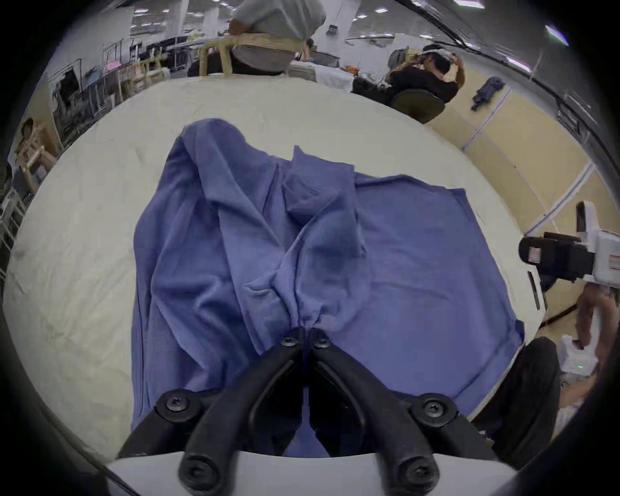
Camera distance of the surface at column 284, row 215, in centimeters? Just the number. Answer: 14.7
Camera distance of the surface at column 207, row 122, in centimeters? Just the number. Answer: 11.8
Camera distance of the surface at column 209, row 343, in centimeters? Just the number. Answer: 9.6
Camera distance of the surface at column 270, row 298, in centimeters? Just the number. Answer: 10.9
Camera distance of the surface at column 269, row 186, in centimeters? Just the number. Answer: 15.2
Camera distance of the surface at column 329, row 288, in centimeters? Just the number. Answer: 13.3
